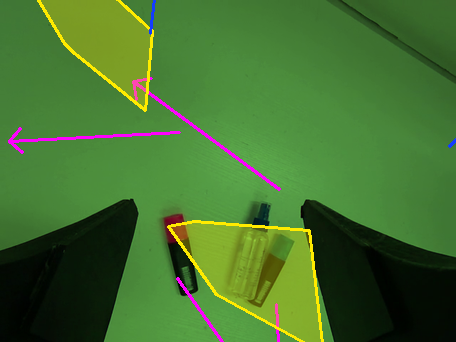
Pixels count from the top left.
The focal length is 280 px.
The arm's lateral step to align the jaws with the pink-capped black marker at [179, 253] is 5.8 cm to the left.
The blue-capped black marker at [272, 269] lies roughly 27.7 cm from the fingertips.
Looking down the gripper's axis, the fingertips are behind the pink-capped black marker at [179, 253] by 6.5 cm.
